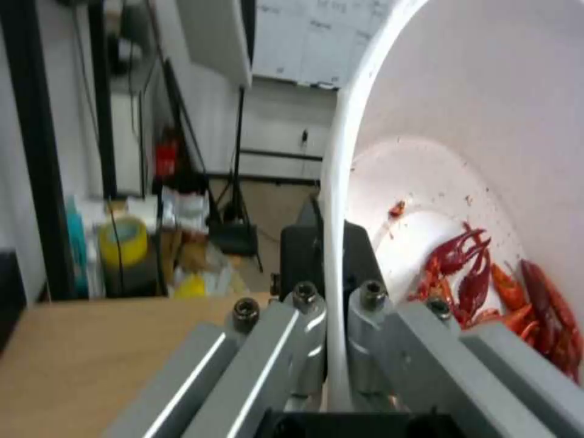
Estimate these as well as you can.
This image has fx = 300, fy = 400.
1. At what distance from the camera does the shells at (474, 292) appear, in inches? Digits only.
7.9
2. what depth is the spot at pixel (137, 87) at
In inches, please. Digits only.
60.2
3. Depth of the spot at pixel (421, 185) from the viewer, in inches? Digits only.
8.4
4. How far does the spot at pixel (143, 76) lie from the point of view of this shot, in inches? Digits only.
67.2
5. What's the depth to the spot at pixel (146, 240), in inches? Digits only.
35.8
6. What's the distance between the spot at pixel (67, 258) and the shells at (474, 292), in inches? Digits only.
31.3
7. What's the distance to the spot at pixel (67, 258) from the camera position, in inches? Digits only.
26.5
